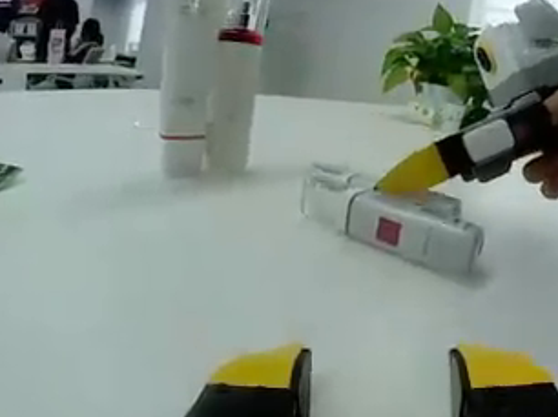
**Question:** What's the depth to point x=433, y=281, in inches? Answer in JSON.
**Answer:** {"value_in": 7.8}

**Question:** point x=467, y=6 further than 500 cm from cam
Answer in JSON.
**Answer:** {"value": false}

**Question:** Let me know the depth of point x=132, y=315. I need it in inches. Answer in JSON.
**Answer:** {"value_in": 5.9}

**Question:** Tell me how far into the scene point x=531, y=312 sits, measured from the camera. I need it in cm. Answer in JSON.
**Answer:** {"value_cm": 16.5}

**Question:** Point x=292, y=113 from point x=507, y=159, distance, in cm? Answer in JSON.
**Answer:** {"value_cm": 68.5}

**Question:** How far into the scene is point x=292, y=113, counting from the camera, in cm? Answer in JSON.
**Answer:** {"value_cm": 87.2}

